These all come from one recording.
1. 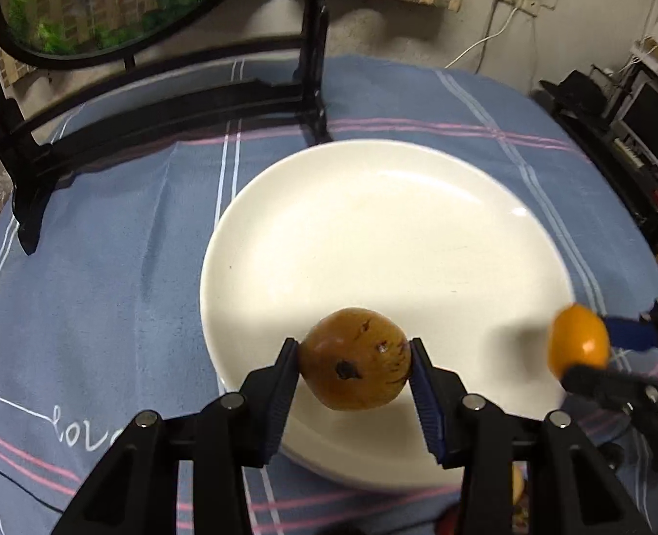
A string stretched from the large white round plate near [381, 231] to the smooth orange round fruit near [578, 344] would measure 16 centimeters.
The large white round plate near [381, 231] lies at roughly 22 centimeters from the camera.
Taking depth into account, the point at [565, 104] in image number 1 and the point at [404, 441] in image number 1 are 117 centimeters apart.
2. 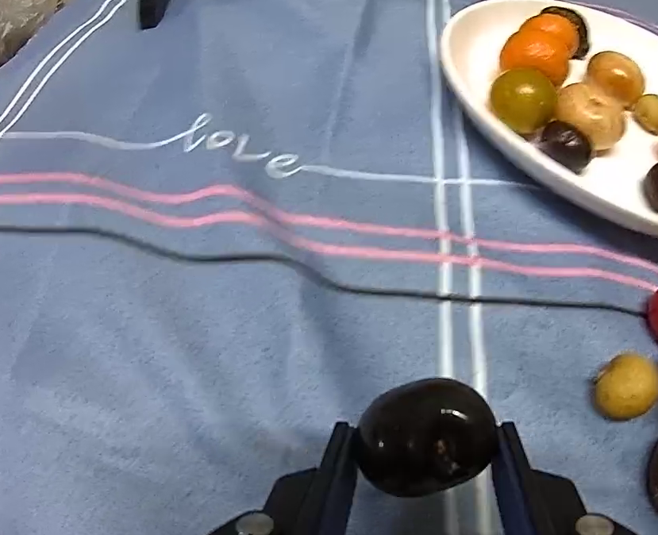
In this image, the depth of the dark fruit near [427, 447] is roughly 10 centimeters.
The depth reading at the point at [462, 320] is 20 centimeters.
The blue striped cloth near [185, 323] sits 20 centimeters from the camera.
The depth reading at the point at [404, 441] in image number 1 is 14 centimeters.
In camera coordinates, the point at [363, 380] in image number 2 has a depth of 19 centimeters.
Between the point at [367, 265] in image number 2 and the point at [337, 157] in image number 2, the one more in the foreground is the point at [367, 265] in image number 2.
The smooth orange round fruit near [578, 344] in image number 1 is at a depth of 10 centimeters.
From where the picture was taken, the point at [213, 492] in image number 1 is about 4 centimeters away.
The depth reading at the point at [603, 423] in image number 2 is 17 centimeters.
